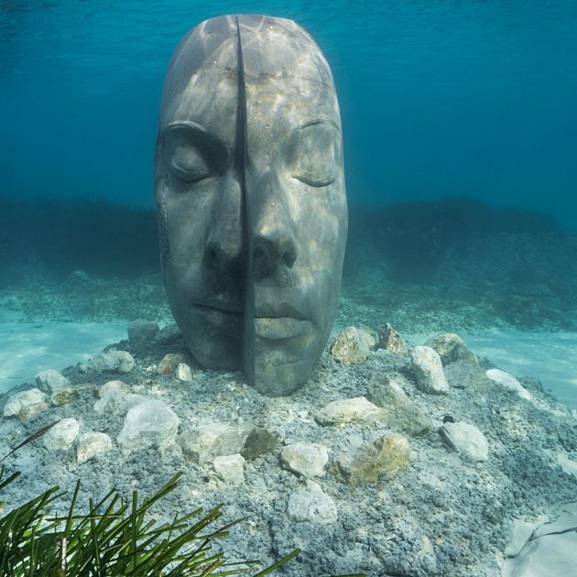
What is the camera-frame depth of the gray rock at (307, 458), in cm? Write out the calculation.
Opposite edges: (280, 458), (329, 458)
Real size parallel to the image plane ≈ 33.4 cm
Size in pixels = 329 - 280 = 49 px
Focal length ≈ 490 px
Distance from the camera = focal length * real size / size in pixels = 490 * 33.4 / 49 = 334.0 cm
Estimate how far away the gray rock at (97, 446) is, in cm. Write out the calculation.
Opposite edges: (76, 456), (112, 440)
Real size parallel to the image plane ≈ 29.0 cm
Size in pixels = sqrt((112 - 76)^2 + (456 - 440)^2) = 39 px
Distance from the camera = focal length * real size / size in pixels = 490 * 29.0 / 39 = 364.4 cm
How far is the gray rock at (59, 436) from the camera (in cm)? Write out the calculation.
Opposite edges: (47, 449), (79, 421)
Real size parallel to the image plane ≈ 31.9 cm
Size in pixels = sqrt((79 - 47)^2 + (449 - 421)^2) = 43 px
Distance from the camera = focal length * real size / size in pixels = 490 * 31.9 / 43 = 363.5 cm
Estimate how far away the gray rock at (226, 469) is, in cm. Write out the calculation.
Opposite edges: (212, 469), (244, 469)
Real size parallel to the image plane ≈ 21.5 cm
Size in pixels = 244 - 212 = 32 px
Distance from the camera = focal length * real size / size in pixels = 490 * 21.5 / 32 = 329.2 cm
